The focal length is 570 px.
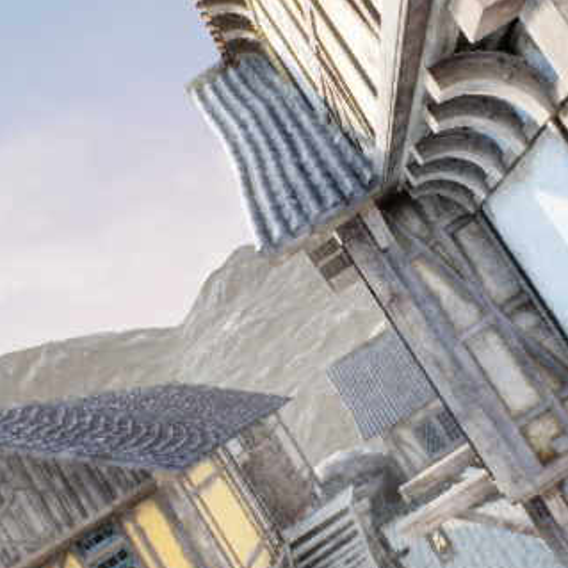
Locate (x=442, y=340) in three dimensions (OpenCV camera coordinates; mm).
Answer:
(1454, 517, 4958)

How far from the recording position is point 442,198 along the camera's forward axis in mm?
5084

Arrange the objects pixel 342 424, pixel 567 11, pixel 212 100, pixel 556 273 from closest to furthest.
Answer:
pixel 567 11
pixel 556 273
pixel 212 100
pixel 342 424

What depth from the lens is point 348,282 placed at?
953cm

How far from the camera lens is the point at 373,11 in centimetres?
271

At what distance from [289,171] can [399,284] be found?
4.91ft

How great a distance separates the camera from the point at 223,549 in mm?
10468

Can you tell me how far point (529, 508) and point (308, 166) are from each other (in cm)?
441

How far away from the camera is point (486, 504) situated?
1609cm

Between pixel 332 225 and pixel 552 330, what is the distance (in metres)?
2.19

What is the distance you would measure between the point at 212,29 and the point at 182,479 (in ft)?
25.4

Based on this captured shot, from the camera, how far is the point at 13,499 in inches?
414

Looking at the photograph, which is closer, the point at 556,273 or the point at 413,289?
the point at 556,273

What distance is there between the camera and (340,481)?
22.4 meters

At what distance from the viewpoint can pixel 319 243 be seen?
9.21 m

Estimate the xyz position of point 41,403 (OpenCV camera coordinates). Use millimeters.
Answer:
(-5375, 2772, 14267)

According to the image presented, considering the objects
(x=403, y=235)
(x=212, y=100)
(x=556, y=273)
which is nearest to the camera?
(x=556, y=273)

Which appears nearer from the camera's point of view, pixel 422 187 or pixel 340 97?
pixel 340 97

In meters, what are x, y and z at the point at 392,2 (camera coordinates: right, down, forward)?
(0.47, -1.16, 2.34)

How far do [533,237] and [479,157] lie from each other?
0.79 meters

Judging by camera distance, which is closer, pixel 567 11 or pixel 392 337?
pixel 567 11

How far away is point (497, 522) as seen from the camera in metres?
6.03

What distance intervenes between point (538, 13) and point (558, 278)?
7.75 ft
